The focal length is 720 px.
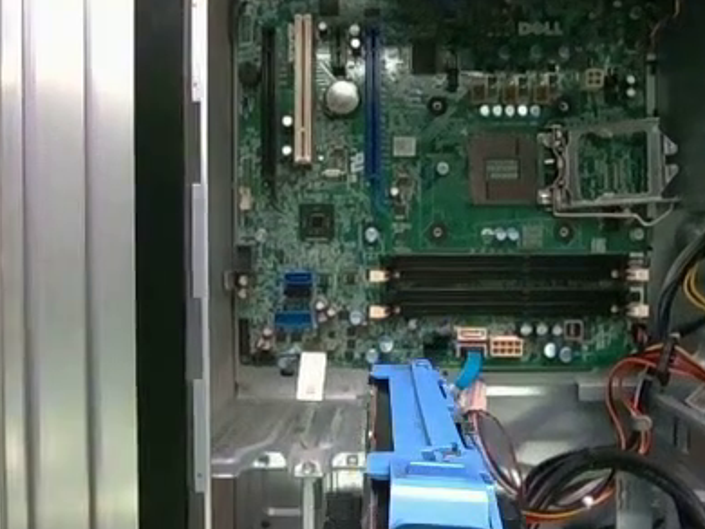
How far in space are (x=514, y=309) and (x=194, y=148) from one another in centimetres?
22.1

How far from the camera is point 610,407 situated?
408 mm

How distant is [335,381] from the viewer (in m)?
0.433

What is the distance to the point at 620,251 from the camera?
1.362 ft

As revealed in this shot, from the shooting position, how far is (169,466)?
0.276m

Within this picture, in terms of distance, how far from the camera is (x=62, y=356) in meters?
0.458

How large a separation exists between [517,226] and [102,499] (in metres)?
0.310

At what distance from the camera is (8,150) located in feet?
1.493

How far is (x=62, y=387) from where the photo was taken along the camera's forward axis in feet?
1.503

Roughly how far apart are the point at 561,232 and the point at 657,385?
103mm

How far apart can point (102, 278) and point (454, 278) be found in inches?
8.66

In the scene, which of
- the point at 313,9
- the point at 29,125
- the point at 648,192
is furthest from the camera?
the point at 29,125

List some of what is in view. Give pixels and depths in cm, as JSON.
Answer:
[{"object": "disk", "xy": [427, 477], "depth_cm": 13.0}]

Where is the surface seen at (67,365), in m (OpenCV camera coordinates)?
(-0.179, 0.064, 0.457)

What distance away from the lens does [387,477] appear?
0.140 metres

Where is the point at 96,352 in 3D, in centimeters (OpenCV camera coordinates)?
(-16.0, 5.6, 45.6)

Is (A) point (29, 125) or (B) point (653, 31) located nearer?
(B) point (653, 31)

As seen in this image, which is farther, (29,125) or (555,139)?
(29,125)
